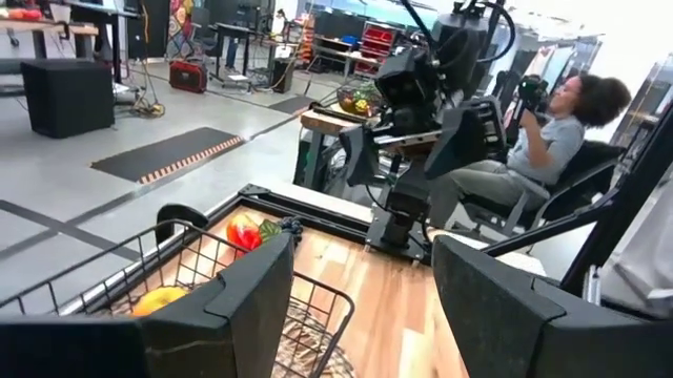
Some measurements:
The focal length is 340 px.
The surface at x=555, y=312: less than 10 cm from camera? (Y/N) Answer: Y
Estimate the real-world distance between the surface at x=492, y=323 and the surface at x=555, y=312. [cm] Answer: 1.6 cm
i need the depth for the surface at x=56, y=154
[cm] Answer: 243.7 cm
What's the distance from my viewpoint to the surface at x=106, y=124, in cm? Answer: 306.8 cm
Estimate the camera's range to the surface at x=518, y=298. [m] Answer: 0.065 m
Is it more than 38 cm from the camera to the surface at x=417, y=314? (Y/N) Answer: Y
